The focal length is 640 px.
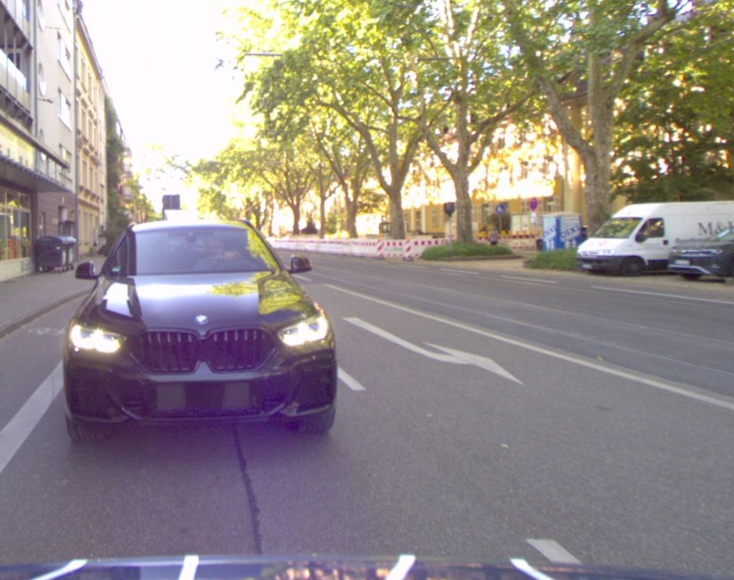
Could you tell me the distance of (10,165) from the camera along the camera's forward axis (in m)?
12.7

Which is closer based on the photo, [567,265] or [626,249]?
[626,249]

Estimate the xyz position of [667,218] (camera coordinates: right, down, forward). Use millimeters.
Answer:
(8773, -2362, 23368)

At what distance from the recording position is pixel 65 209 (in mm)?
29969

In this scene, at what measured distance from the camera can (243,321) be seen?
4.36 meters

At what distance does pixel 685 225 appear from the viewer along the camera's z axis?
2351cm

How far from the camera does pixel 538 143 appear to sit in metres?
51.5

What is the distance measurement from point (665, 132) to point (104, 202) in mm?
37267

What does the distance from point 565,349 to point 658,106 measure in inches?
1272

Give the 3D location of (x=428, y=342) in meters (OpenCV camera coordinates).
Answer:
(0.71, 0.74, 10.07)

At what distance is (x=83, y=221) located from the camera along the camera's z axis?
1416 inches

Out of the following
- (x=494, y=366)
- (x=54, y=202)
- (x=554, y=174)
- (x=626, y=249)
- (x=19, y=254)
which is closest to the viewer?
(x=494, y=366)

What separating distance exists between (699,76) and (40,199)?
2981 centimetres

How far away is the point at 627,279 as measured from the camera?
2307 cm

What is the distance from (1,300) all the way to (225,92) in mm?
65819

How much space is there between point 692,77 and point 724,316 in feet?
81.9

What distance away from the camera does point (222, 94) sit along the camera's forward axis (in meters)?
73.9

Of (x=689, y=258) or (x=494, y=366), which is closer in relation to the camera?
(x=494, y=366)

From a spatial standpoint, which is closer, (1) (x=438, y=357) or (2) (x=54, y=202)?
(1) (x=438, y=357)

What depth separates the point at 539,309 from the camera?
554 inches

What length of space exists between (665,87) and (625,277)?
54.4 feet

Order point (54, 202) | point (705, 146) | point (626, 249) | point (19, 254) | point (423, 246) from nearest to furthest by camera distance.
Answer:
point (19, 254)
point (626, 249)
point (54, 202)
point (705, 146)
point (423, 246)

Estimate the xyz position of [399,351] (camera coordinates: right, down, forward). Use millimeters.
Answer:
(267, 810, 9219)
